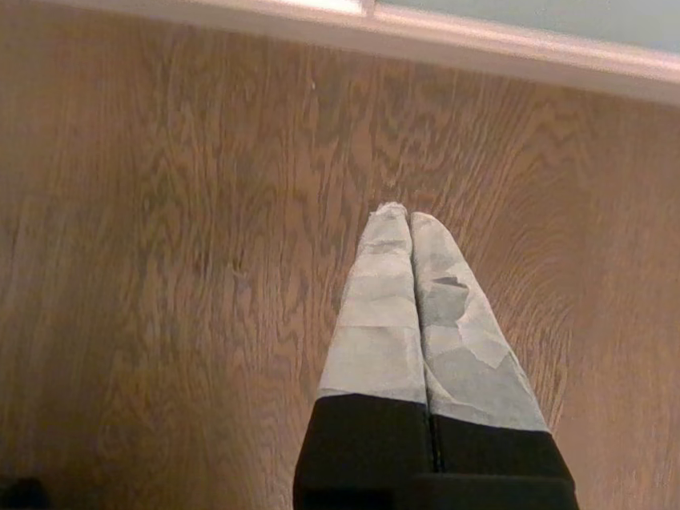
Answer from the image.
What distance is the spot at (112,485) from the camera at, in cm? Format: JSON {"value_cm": 60.5}
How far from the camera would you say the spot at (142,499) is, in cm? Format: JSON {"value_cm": 60.6}
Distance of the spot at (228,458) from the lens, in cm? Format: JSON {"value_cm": 60.9}
